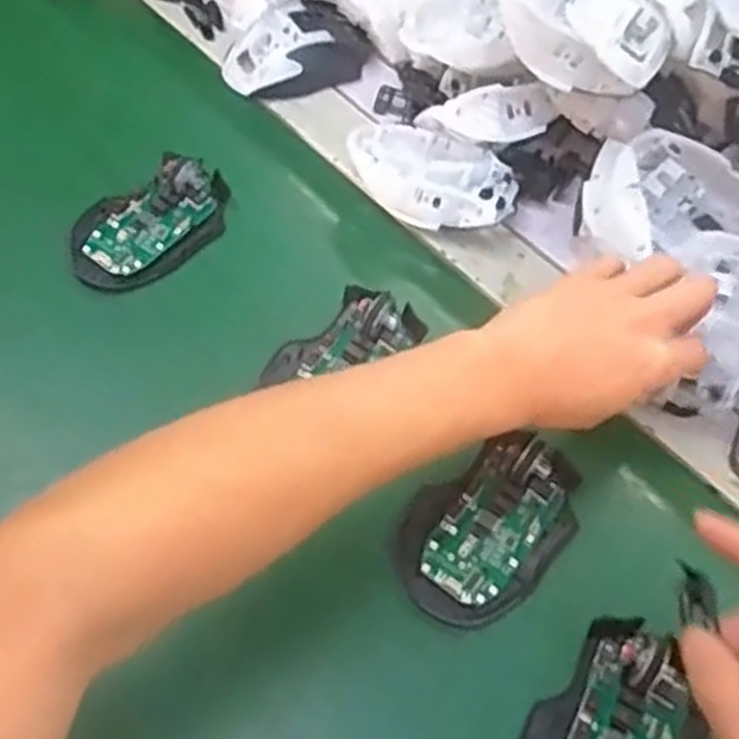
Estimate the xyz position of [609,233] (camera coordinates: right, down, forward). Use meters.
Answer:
(0.146, -0.083, 0.556)

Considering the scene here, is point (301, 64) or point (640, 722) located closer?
point (640, 722)

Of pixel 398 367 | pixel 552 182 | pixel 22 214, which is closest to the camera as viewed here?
pixel 398 367

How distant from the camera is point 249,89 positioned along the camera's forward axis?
2.129 ft

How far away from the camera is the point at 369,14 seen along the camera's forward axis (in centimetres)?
66.3

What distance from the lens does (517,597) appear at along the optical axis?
0.465 metres

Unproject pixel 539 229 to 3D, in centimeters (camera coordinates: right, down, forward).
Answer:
(11.6, -9.7, 62.5)

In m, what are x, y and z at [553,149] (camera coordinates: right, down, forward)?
(0.130, -0.157, 0.644)

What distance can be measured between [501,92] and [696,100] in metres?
0.135

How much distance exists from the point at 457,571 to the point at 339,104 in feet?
1.213

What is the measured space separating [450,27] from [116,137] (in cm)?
30.9

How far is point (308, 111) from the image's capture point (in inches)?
26.09

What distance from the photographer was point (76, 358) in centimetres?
80.1

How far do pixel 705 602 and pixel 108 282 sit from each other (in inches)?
14.84

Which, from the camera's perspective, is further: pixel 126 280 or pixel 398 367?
pixel 126 280

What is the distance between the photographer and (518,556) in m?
0.474

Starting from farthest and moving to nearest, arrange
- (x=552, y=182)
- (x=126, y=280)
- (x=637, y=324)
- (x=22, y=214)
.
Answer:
(x=22, y=214), (x=552, y=182), (x=126, y=280), (x=637, y=324)

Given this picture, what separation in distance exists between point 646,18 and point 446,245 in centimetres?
17.8

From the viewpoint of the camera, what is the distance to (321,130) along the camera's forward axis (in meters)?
0.668

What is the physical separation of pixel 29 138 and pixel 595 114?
44.4 centimetres

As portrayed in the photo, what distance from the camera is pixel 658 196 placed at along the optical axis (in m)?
0.596

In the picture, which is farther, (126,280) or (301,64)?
(301,64)

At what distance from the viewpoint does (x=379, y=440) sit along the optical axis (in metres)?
0.368
